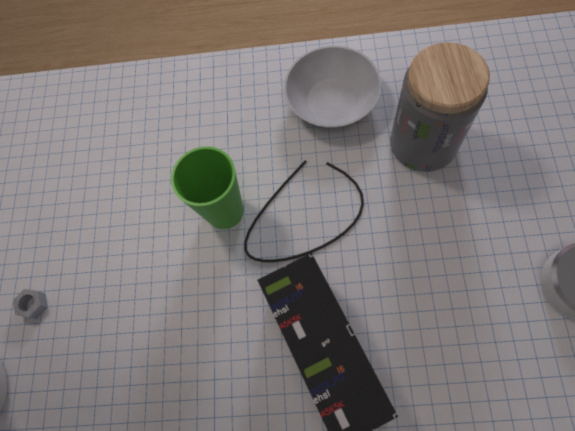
spatial distance the jar at [438, 105] to the bowl at [332, 86]	9 in
spatial distance the nut at [24, 301] to the spot at [103, 42]	53 in
spatial distance the spot at [125, 261] to the cup at [207, 184]	6 in
